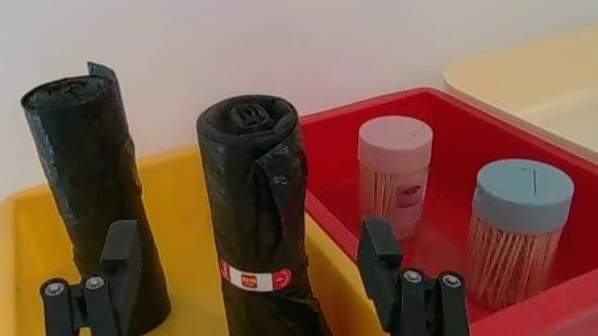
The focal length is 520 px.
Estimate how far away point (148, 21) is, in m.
0.425
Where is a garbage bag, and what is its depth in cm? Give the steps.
Pixel: (257, 215)
Endpoints: (214, 230), (304, 215)
Size in the image = sqrt((304 - 214)^2 + (230 - 215)^2) = 91 px
Physical size ≈ 4.0 cm
Distance from the camera = focal length * physical size / size in the image = 520 * 4.0 / 91 = 22.9 cm
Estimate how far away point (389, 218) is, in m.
0.377
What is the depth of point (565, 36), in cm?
51.4
